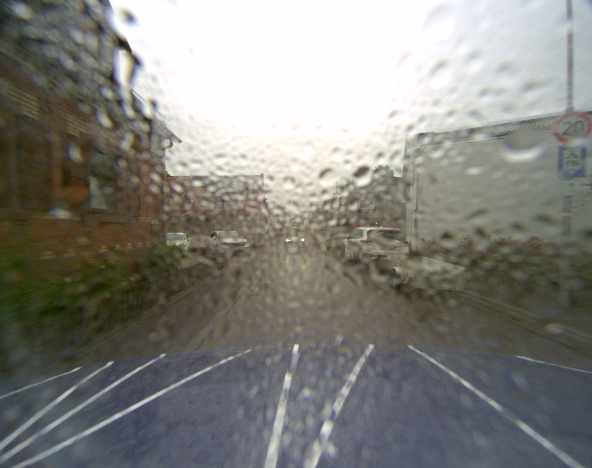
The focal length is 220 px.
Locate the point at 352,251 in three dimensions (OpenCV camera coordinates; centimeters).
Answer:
(247, 78, 976)

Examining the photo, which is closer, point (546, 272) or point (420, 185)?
point (546, 272)

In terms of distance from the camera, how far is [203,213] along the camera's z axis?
882 inches

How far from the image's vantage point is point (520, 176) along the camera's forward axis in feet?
30.0

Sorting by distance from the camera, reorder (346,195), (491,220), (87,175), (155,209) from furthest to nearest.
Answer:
(346,195) > (491,220) > (155,209) > (87,175)

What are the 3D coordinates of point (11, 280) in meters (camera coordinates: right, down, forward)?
(-3.24, 0.53, 2.55)

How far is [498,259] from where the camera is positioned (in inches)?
233

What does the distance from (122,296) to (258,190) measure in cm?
2243

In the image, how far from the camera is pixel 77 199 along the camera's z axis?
14.8 feet

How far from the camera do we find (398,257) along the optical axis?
21.2 ft

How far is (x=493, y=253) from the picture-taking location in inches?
246

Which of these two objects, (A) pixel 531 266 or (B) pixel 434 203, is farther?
(B) pixel 434 203

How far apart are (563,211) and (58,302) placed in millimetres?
14929

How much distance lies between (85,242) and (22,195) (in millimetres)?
1383

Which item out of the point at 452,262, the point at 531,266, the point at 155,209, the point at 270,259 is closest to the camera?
the point at 531,266

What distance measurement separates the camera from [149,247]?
22.4ft

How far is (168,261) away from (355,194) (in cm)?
2484

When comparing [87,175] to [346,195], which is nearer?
[87,175]

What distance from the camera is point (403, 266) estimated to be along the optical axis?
18.3 feet

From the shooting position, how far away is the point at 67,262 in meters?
4.37

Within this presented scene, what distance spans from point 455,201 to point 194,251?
55.9ft

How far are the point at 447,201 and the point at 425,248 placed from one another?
8.53ft

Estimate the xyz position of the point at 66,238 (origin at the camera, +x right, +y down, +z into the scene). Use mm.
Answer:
(-4474, 92, 4354)
